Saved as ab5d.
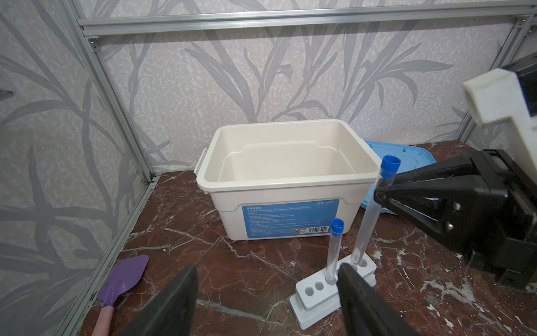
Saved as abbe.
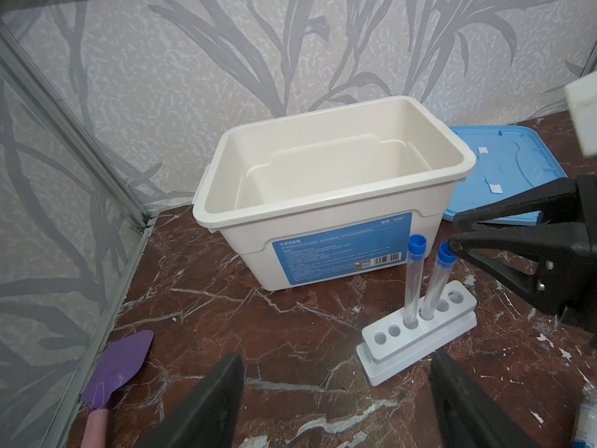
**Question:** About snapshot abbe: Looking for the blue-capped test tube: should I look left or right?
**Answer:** right

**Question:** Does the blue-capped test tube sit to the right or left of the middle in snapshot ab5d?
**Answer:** right

